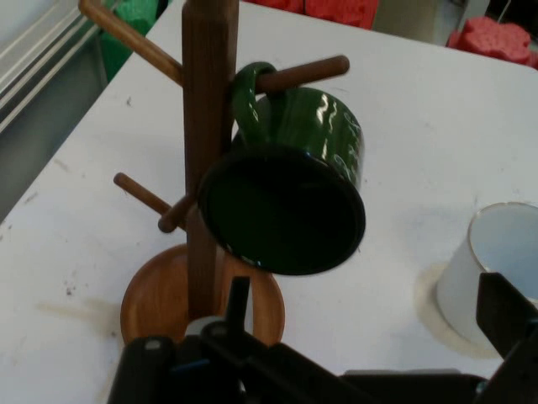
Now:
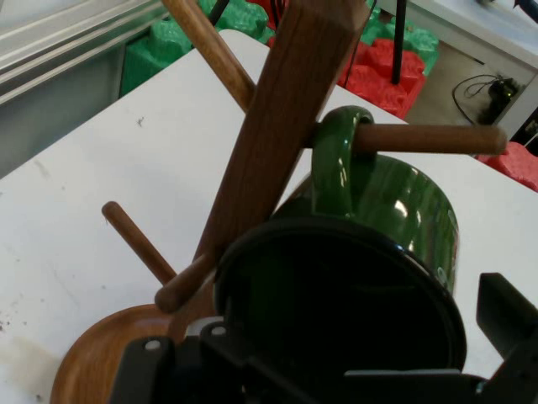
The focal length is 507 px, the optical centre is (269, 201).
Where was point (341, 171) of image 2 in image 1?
[253, 111]
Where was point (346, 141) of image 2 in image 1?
[251, 90]
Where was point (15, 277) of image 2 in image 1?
[68, 253]
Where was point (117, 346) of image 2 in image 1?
[160, 283]
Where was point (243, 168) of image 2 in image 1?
[193, 127]
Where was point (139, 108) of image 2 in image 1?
[126, 91]
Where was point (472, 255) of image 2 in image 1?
[445, 139]
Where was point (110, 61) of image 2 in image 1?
[91, 51]
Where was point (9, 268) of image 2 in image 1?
[62, 248]
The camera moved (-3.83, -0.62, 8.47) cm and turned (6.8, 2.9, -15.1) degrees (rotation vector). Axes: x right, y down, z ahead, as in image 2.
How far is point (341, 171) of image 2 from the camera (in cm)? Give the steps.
In image 1: (253, 111)
Lens distortion: small
With the camera's turn undone = (253, 111) rotated by (-6.8, -2.9, 15.1) degrees = (244, 167)
Shift in x = 244 - 341 = -97 px
Pixels from centre = 244 - 269 = -25 px
Depth = (focal length × move right - pixels from centre × move ahead) / shift = (507 × (-3.83) - (-25) × 8.47) / (-97) = (-1941.81 - (-211.75)) / (-97) = -1730.06 / (-97) = 17.8 cm
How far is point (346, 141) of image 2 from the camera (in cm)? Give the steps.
In image 1: (251, 90)
Lens distortion: small
With the camera's turn undone = (251, 90) rotated by (-6.8, -2.9, 15.1) degrees = (247, 147)
Shift in x = 247 - 346 = -99 px
Pixels from centre = 247 - 269 = -22 px
Depth = (focal length × move right - pixels from centre × move ahead) / shift = (507 × (-3.83) - (-22) × 8.47) / (-99) = (-1941.81 - (-186.34)) / (-99) = -1755.47 / (-99) = 17.7 cm
